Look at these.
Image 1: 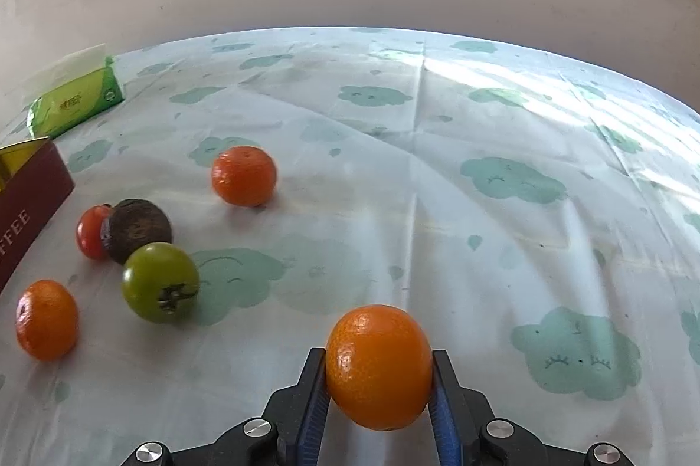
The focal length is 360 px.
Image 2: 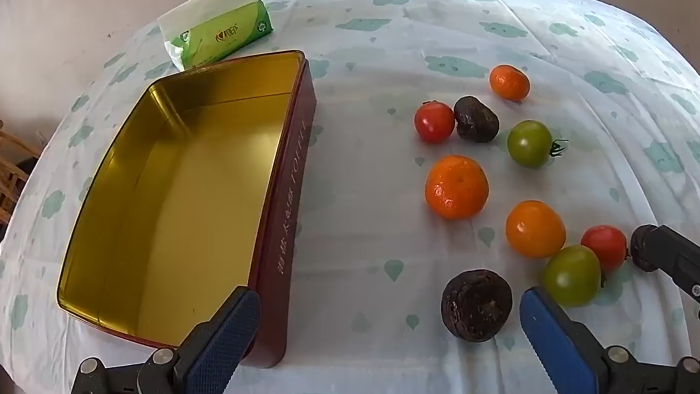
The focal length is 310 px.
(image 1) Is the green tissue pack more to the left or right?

left

